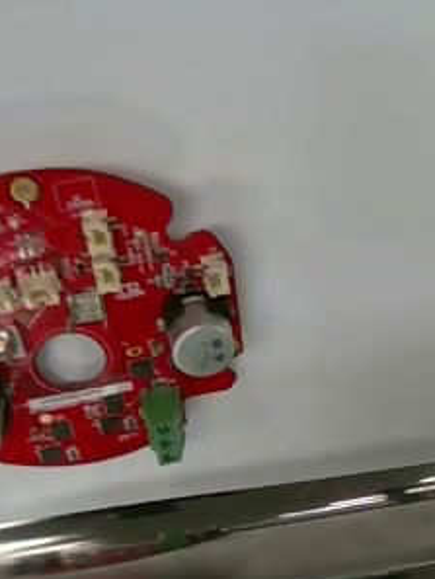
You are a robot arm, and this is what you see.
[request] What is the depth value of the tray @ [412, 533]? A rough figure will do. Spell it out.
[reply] twenty-three centimetres
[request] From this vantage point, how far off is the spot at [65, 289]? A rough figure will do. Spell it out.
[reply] nineteen centimetres
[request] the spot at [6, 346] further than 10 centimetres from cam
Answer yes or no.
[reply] yes
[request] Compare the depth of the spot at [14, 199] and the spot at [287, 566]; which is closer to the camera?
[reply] the spot at [14, 199]
